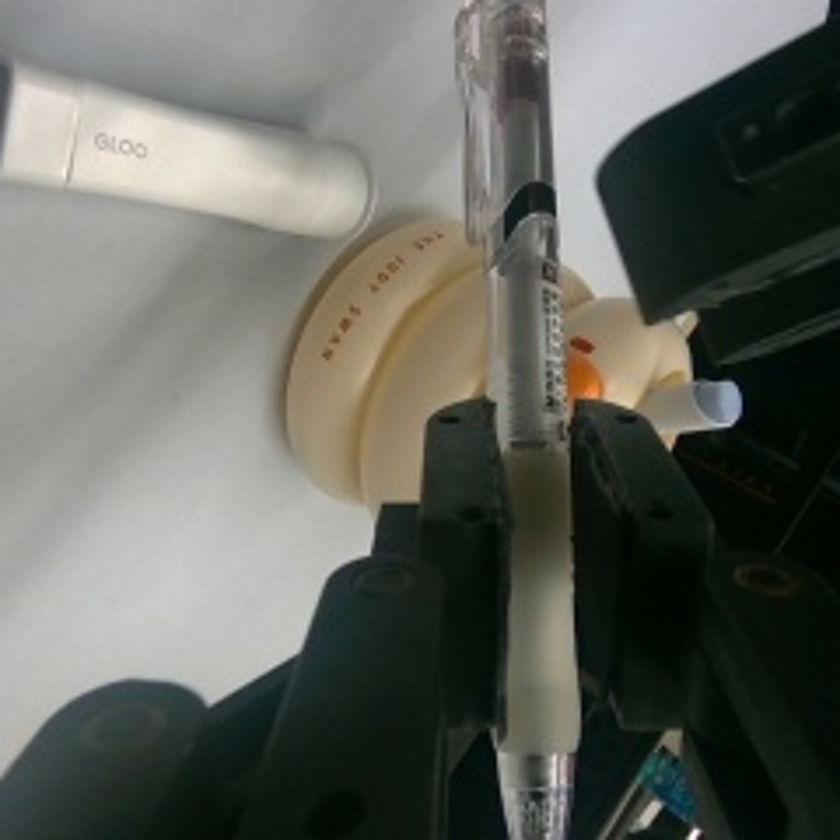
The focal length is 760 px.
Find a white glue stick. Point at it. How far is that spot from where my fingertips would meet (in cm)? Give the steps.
Where the fingertips would meet: pixel (524, 463), depth ≈ 11.2 cm
White glue stick: pixel (159, 148), depth ≈ 14.6 cm
Forward = object depth − fingertip depth = 14.6 − 11.2 = 3.4 cm
Right of the fingertips ≈ -6.8 cm
Down from the fingertips ≈ -5.9 cm
Distance = √(forward² + right² + down²) = √(3.4² + (-6.8)² + (-5.9)²) = 9.6 cm
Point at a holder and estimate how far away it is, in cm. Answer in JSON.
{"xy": [379, 376], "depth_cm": 21.2}
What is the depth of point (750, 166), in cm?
8.3
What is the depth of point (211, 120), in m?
0.154
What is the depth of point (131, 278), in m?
0.179
